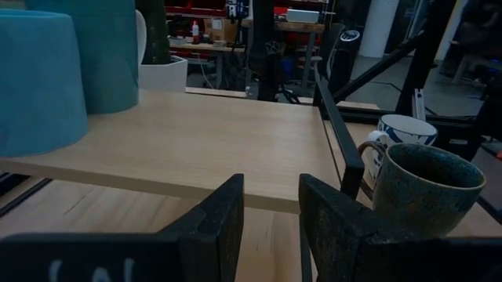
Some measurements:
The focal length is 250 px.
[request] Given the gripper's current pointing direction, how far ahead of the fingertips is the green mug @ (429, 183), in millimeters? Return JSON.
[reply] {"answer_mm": 133}
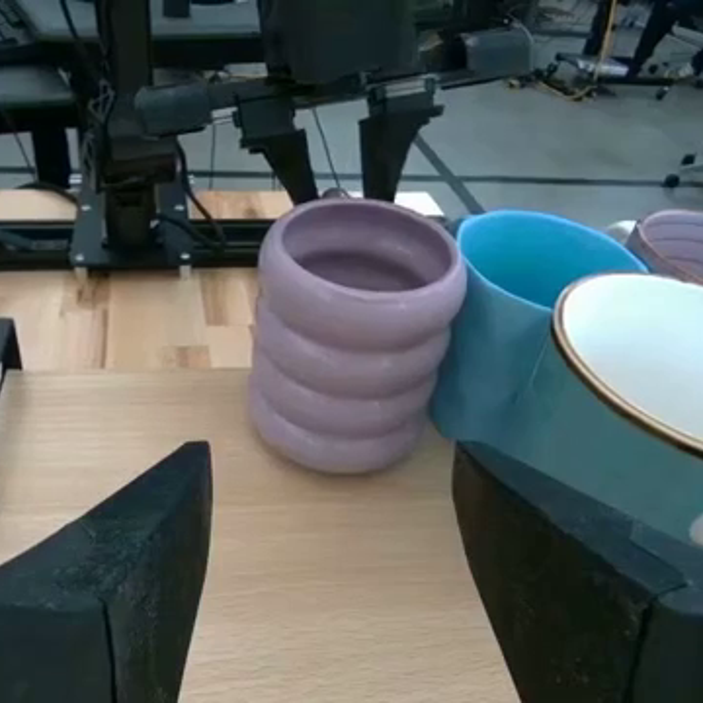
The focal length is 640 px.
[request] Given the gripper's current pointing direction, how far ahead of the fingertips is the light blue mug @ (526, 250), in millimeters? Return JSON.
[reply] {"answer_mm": 217}
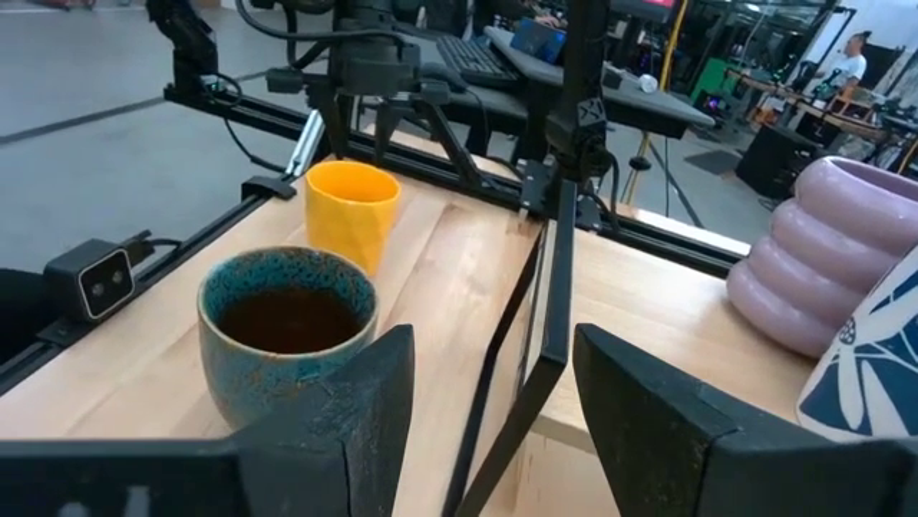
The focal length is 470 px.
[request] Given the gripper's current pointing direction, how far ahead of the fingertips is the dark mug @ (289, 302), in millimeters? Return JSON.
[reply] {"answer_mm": 189}
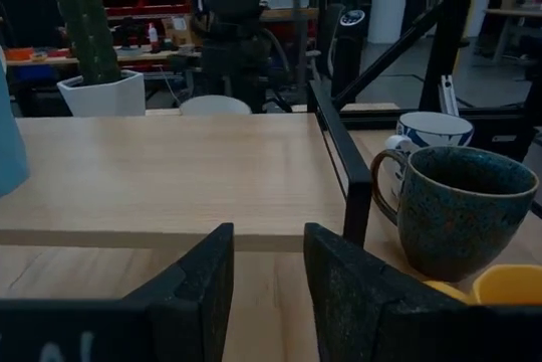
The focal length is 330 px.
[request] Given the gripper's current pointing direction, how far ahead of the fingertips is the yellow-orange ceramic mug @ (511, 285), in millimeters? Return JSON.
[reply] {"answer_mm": 77}
